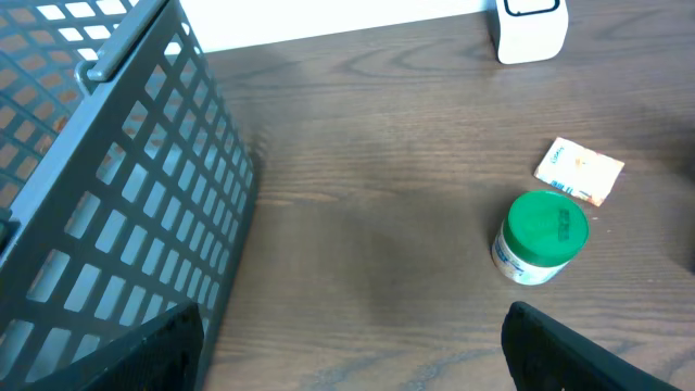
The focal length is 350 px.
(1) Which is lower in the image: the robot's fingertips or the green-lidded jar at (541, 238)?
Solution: the robot's fingertips
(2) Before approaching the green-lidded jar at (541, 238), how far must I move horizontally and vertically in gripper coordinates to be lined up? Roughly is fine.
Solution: right: 17cm; down: 9cm
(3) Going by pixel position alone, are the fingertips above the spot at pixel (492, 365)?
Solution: yes
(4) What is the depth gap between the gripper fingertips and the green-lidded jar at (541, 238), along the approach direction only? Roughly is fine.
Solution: 19cm
